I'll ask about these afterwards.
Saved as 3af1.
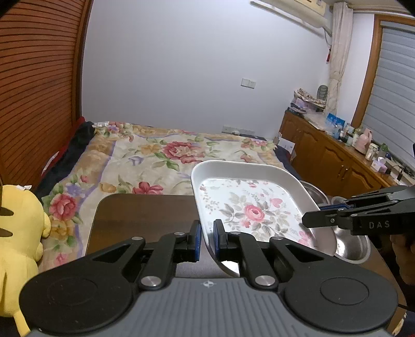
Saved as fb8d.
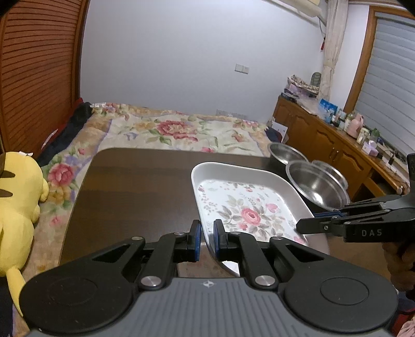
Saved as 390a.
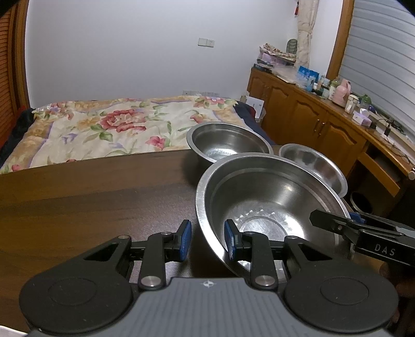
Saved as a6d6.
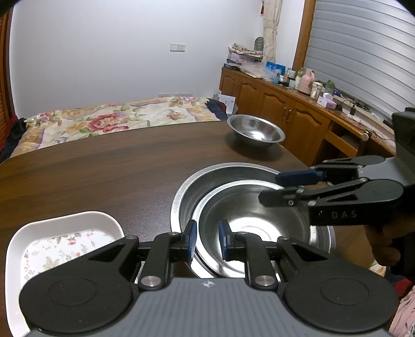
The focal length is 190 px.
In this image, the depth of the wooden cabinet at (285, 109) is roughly 143 centimeters.
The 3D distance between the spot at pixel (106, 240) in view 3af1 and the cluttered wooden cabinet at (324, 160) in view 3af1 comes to 186 centimeters.
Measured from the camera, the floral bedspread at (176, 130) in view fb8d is 121 centimeters away.
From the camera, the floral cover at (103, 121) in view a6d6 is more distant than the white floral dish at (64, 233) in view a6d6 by 84 centimeters.
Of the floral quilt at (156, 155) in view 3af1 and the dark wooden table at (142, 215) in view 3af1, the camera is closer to the dark wooden table.
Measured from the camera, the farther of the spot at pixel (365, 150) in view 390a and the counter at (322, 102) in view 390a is the counter at (322, 102) in view 390a.
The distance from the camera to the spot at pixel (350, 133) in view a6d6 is 111 centimeters.
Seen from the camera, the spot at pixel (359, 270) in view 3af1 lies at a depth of 5 centimeters.
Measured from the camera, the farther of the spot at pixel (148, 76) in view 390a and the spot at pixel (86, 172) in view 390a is the spot at pixel (148, 76) in view 390a.
